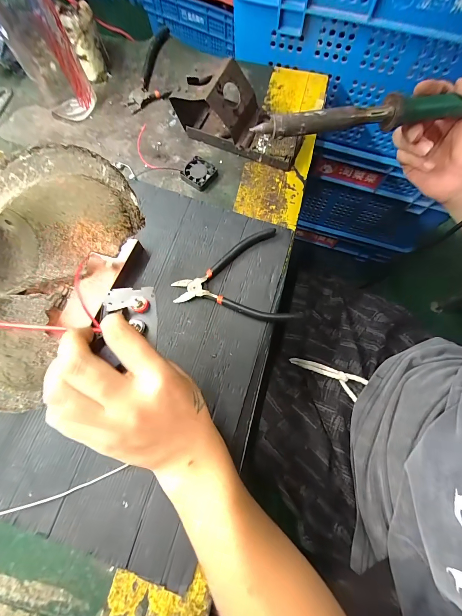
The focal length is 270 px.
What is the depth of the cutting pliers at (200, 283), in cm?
33.7
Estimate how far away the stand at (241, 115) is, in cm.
37.0
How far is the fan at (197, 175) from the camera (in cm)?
38.7
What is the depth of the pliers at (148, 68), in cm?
42.1
